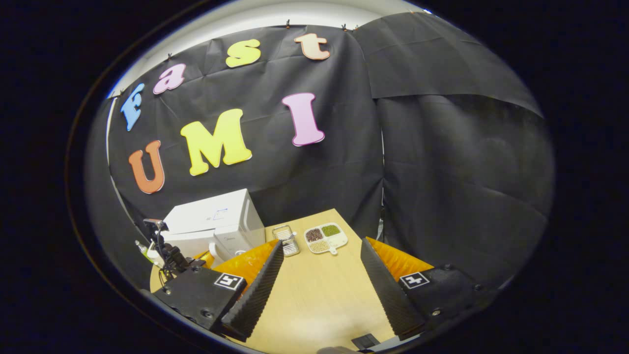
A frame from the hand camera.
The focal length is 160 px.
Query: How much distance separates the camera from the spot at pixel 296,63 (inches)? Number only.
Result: 23.9
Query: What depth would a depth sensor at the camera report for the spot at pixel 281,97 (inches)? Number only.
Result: 26.4
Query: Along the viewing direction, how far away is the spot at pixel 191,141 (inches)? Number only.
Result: 23.1
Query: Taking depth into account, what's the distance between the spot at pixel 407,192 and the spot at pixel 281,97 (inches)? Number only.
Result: 36.2
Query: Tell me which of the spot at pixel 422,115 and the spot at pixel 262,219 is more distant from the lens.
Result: spot at pixel 262,219
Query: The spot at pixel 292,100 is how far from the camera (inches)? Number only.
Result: 27.0
